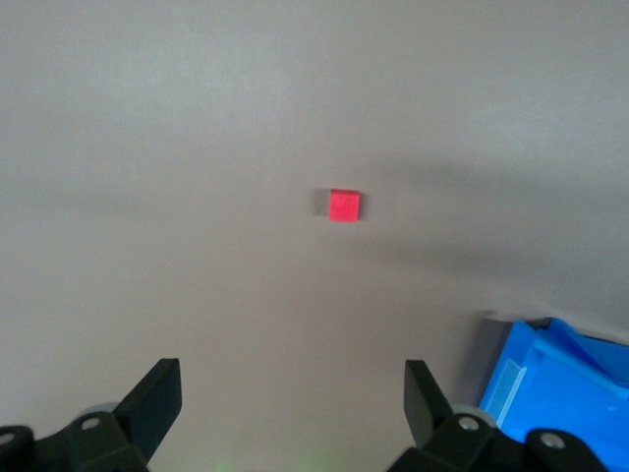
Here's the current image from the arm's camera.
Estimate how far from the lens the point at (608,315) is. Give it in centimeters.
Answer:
51.7 cm or so.
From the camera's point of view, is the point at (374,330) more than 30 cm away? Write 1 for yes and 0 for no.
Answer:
1
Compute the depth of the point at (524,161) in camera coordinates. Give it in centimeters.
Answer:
Maybe 46.6 cm.
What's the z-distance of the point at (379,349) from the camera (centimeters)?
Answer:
55.1 cm, roughly.
